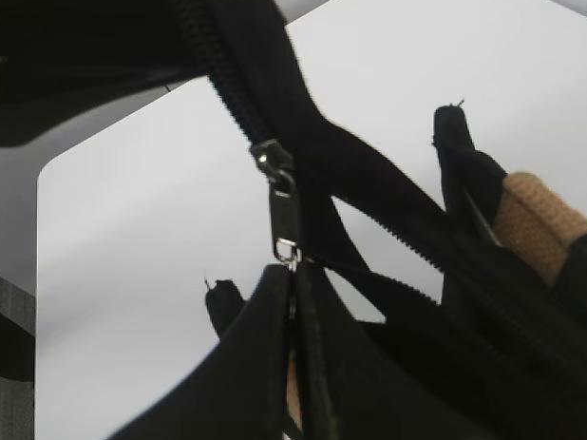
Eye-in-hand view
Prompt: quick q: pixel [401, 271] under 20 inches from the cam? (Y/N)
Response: Y

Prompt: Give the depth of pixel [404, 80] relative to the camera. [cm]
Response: 40.4 centimetres

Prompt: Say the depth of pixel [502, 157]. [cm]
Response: 33.1 centimetres

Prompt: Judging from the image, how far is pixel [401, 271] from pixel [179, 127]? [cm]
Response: 29.0 centimetres

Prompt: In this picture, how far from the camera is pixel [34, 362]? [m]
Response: 0.387 metres

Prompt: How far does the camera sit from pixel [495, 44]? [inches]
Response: 15.2 inches

